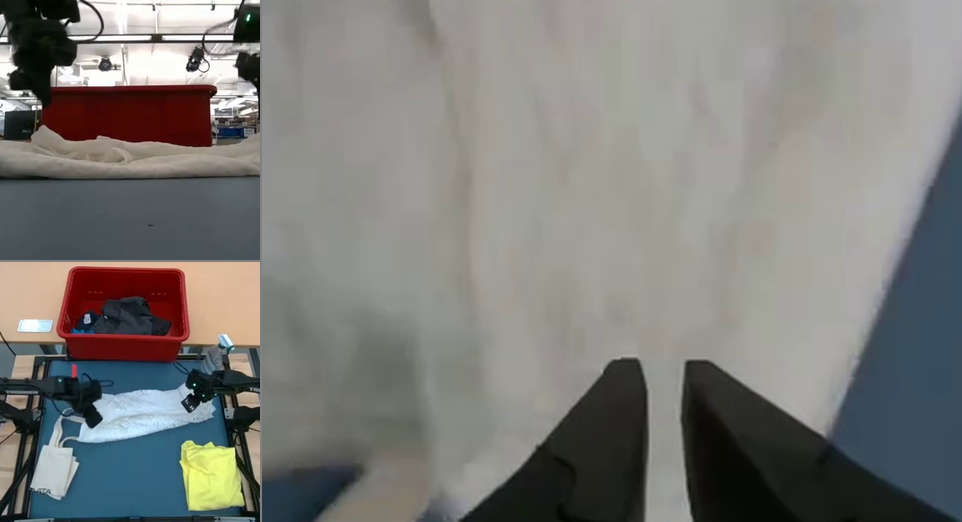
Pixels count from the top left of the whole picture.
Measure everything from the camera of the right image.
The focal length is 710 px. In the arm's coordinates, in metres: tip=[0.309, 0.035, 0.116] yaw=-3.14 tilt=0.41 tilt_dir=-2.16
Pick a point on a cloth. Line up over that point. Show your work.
Cloth: at (562, 158)
Spot straight below the gripper: (554, 327)
Error right in the picture ≈ 0.002 m
Error up in the picture ≈ 0.053 m
Picture right, in the arm's axes = (cos(yaw), sin(yaw)) = (cos(-3.14), sin(-3.14)) = (-1.000, -0.002)
Picture up, in the arm's axes = (-sin(yaw), cos(yaw)) = (0.002, -1.000)
Move = error right × picture right + error up × picture up = 0.002 × (-1.000, -0.002) + 0.053 × (0.002, -1.000) = (-0.002, -0.053) m
Goal = tip + move = (0.309, 0.035) + (-0.002, -0.053) = (0.307, -0.018) m
Distance to move = √((-0.002)² + (-0.053)²) = 0.053 m
Lined up already (within 0.02 m)? 0.053 ≥ 0.02, so no
